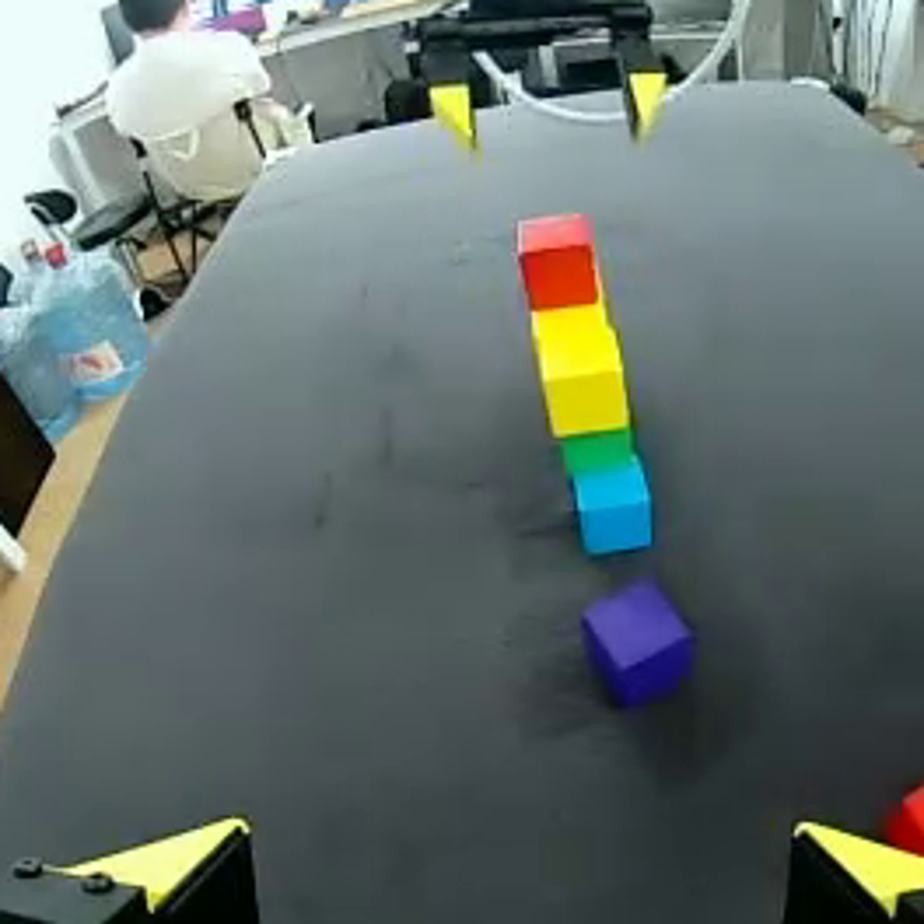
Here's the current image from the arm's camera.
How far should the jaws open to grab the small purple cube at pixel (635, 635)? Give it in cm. 3.5 centimeters
